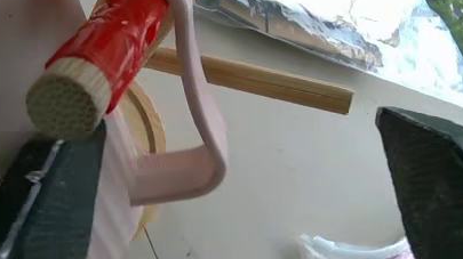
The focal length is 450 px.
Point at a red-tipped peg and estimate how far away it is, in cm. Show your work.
Location: (106, 47)
Endpoints: (72, 36), (128, 87)
Size in pixels = √((128 - 72)² + (87 - 36)²) = 76 px
True size ≈ 1.2 cm
Distance from the camera = focal length · true size / size in pixels = 450 · 1.2 / 76 = 7.1 cm
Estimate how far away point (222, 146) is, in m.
0.104
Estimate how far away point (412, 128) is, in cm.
8.7
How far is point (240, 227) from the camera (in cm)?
25.0
